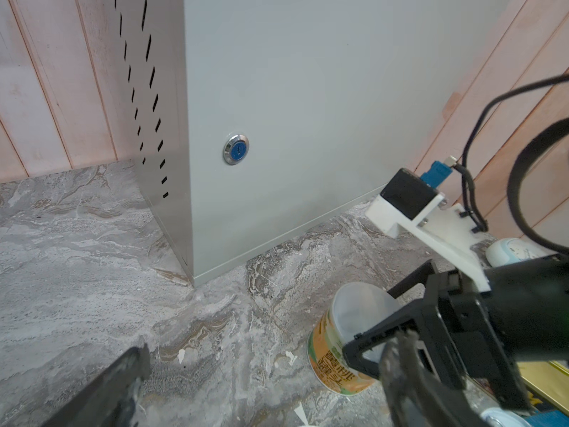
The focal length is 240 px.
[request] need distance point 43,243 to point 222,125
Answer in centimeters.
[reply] I'd say 30.1 centimeters.
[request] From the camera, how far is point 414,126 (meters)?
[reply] I'd say 0.475 meters.
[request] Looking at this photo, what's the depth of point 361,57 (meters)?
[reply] I'd estimate 0.255 meters.
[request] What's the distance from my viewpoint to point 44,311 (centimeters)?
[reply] 23.1 centimeters from the camera.
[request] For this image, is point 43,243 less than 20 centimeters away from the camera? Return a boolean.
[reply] False
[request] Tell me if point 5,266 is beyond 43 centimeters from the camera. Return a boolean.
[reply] False
